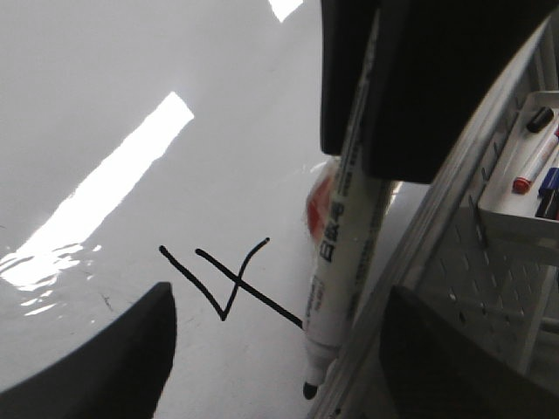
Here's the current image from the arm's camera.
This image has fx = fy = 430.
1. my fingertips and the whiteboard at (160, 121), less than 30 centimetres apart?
yes
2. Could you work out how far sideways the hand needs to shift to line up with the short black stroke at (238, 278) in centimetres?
2.0 centimetres to the left
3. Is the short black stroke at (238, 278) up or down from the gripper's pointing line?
down
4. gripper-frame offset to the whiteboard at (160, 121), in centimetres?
6.8 centimetres to the left, 2.1 centimetres up, 15.8 centimetres forward
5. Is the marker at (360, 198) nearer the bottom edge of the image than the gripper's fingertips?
no
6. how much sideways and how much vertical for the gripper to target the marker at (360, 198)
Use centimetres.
2.3 centimetres to the right, 2.9 centimetres up
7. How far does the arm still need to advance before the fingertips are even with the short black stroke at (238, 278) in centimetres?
9.7 centimetres
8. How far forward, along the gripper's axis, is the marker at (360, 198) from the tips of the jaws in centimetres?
1.2 centimetres
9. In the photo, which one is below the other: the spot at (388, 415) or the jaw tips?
the spot at (388, 415)
